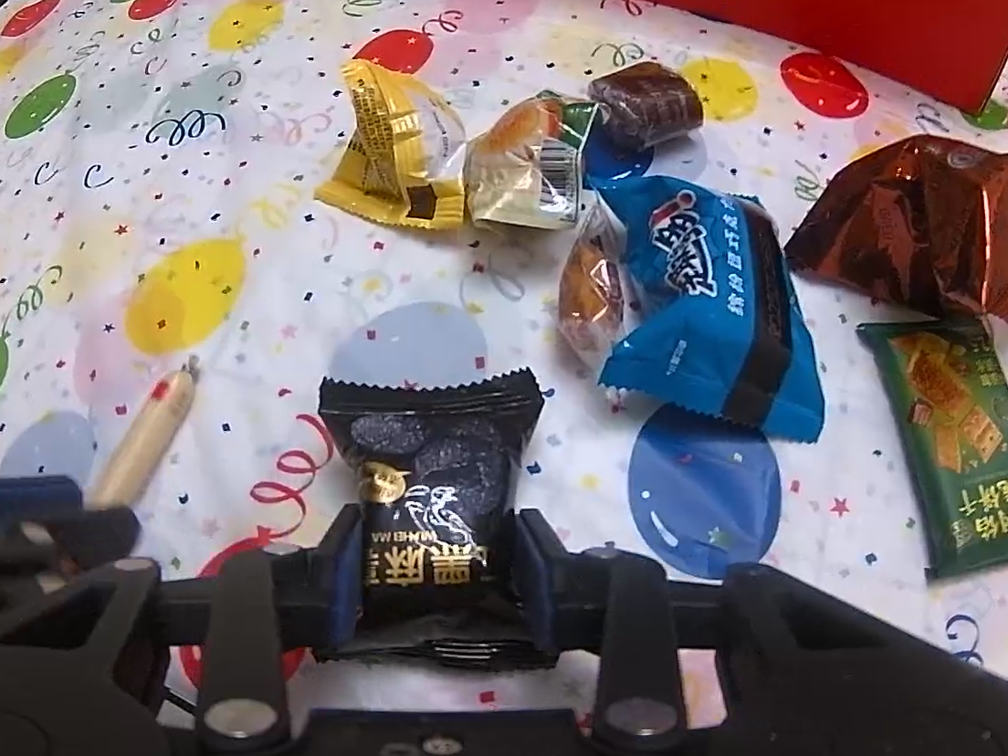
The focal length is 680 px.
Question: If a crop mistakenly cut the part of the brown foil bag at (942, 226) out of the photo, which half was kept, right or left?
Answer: left

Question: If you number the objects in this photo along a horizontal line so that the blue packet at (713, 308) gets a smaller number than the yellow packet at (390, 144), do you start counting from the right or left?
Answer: right

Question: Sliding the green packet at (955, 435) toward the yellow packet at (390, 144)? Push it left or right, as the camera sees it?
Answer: left

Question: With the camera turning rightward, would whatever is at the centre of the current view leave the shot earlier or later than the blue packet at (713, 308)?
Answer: earlier

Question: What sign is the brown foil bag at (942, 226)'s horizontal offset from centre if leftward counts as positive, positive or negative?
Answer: negative

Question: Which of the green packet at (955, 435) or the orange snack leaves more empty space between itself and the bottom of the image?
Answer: the orange snack

